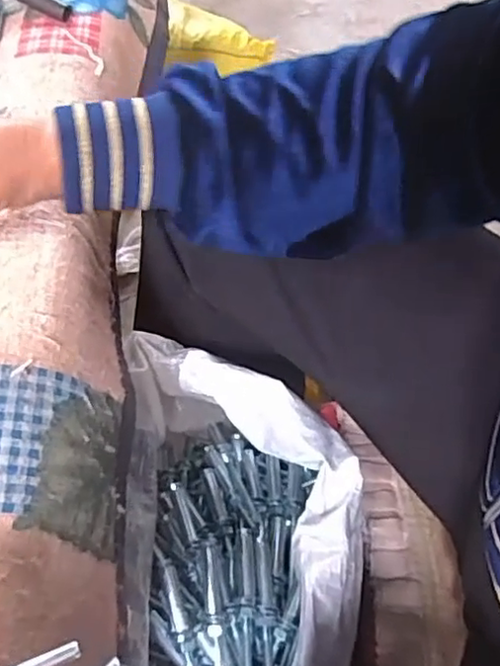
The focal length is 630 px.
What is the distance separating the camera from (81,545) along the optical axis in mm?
333

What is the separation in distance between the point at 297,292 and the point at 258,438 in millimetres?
113

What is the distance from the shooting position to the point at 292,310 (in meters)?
0.441

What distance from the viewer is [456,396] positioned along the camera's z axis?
43.5 centimetres

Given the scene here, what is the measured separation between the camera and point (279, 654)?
449 mm

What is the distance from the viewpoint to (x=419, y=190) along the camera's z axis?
0.353 metres

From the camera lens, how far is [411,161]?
344mm

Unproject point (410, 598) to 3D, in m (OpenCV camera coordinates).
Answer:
(0.113, 0.190, 0.474)

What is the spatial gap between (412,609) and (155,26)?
0.584 metres

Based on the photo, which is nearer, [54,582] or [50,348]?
[54,582]

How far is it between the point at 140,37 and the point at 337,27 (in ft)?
3.628

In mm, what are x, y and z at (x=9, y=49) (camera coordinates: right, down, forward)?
(-210, -247, 524)

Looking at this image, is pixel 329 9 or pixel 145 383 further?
pixel 329 9

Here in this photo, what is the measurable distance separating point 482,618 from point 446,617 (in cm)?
6.6

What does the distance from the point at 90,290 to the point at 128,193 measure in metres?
0.089

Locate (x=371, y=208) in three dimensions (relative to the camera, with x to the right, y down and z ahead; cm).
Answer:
(6.8, -7.2, 36.9)

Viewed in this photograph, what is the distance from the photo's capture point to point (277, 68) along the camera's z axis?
13.58 inches

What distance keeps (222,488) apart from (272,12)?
144.5cm

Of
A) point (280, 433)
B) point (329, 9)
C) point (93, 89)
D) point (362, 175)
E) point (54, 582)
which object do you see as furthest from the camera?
point (329, 9)

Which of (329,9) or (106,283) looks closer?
(106,283)

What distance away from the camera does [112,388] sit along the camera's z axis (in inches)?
15.91

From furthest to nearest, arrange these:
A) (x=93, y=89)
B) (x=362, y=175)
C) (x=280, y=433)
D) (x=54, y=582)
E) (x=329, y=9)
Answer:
(x=329, y=9)
(x=93, y=89)
(x=280, y=433)
(x=362, y=175)
(x=54, y=582)

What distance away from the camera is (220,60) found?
123.6 centimetres
